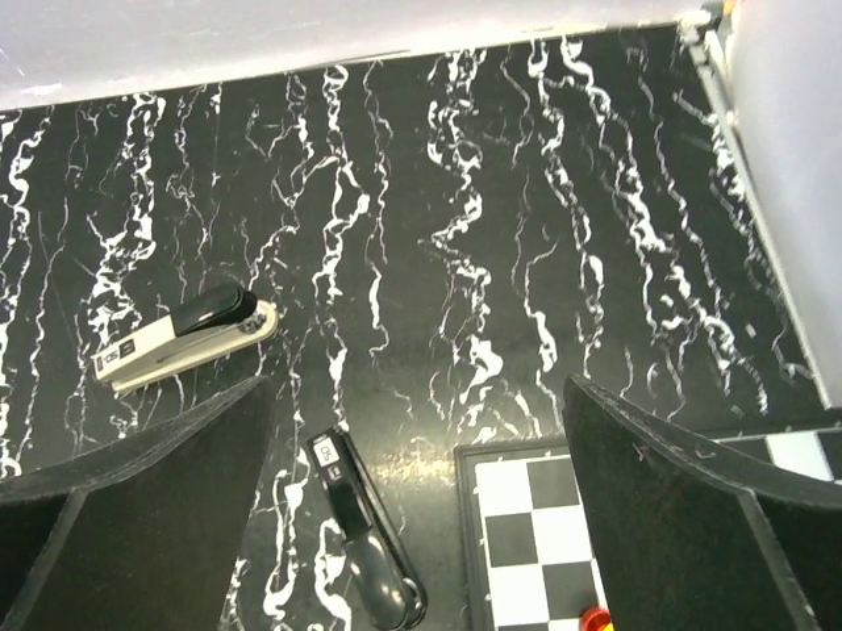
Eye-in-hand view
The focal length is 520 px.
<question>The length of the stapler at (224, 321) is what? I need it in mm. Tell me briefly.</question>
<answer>Measured along its longest side, the stapler at (224, 321) is about 150mm.</answer>
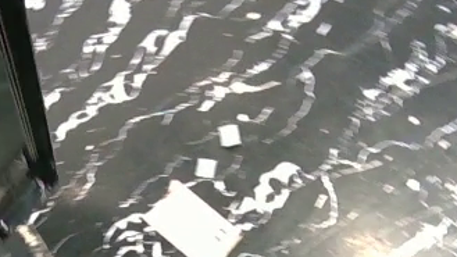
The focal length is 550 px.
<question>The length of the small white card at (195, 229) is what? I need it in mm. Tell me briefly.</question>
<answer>Measured along its longest side, the small white card at (195, 229) is about 68mm.</answer>
